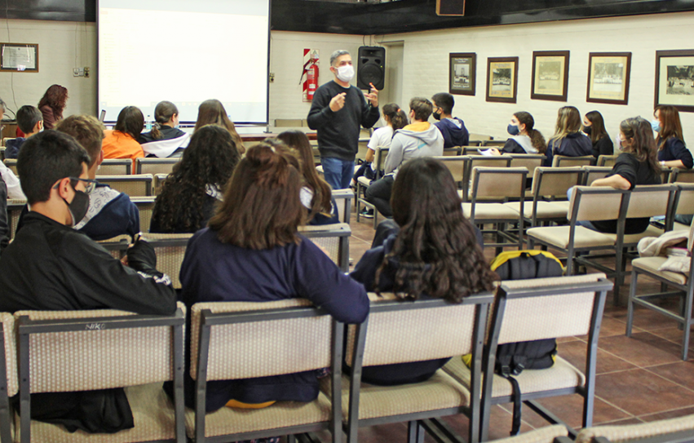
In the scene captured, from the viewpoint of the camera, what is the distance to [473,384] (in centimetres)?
221

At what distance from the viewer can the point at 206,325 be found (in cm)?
179

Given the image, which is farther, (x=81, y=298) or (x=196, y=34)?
(x=196, y=34)

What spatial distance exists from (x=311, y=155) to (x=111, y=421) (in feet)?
6.18

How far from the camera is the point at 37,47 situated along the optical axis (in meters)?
10.9

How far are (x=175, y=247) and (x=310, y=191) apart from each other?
0.70 metres

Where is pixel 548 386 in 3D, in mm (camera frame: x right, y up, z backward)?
(688, -562, -2395)

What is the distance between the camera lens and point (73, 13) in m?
10.7

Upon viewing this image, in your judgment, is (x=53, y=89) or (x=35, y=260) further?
(x=53, y=89)

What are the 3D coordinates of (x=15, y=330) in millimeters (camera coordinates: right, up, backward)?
(-791, -260, -1707)

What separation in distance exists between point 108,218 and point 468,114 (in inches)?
339

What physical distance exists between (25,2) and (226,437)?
34.1 feet

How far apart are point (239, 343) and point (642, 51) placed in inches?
278

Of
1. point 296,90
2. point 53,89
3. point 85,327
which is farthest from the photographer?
point 296,90

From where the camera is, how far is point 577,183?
5467 mm

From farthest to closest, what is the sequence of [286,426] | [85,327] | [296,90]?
[296,90], [286,426], [85,327]

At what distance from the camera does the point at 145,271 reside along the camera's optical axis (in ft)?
7.26

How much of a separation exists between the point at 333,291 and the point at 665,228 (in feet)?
12.0

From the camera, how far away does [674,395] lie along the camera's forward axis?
328 centimetres

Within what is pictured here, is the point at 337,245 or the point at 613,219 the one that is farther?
the point at 613,219

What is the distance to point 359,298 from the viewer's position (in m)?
1.89

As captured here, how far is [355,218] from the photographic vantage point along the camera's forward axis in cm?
735

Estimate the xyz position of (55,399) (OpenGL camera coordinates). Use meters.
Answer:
(-0.77, -0.47, -1.91)
